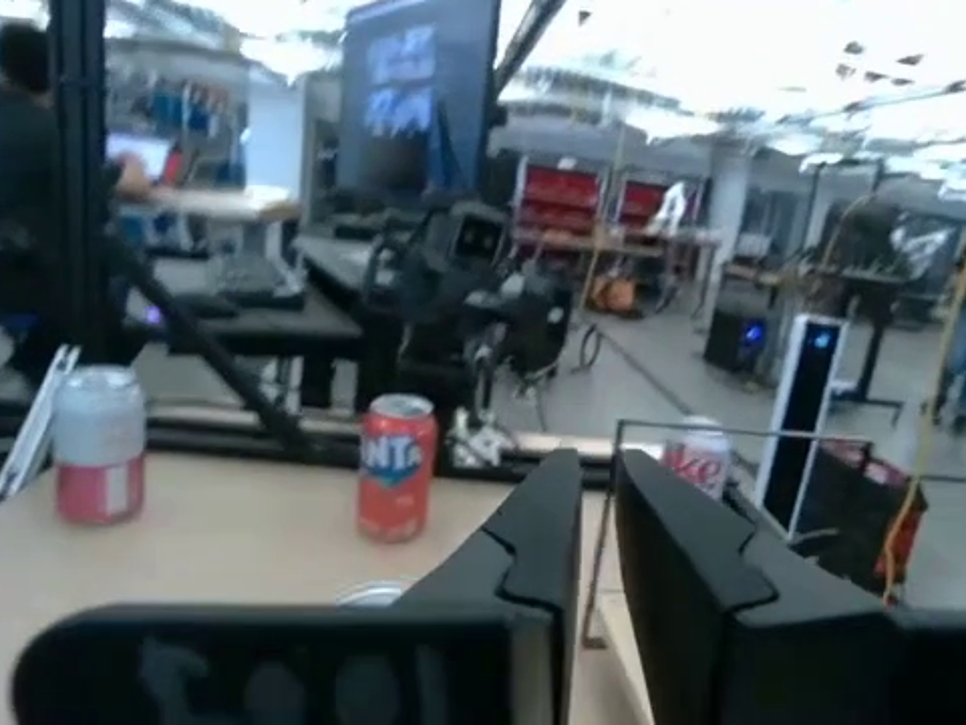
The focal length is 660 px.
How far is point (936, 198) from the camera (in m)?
4.461
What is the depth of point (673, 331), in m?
5.186
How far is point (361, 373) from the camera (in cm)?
109.5
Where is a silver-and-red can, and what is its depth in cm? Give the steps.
Pixel: (97, 419)
Edge pixels: (99, 367), (99, 524)
Apparent span = 524 − 367 = 157 px
True span ≈ 13.1 cm
Distance from the camera = focal length × true span ÷ apparent span = 660 × 13.1 ÷ 157 = 55.1 cm
